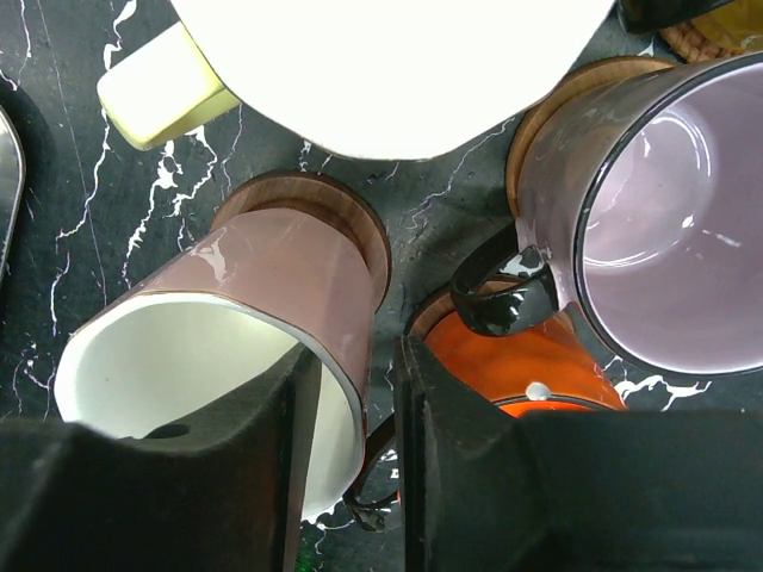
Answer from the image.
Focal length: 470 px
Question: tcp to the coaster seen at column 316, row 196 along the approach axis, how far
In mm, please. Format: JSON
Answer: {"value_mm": 84}

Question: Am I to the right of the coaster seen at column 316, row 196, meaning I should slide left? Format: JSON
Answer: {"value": true}

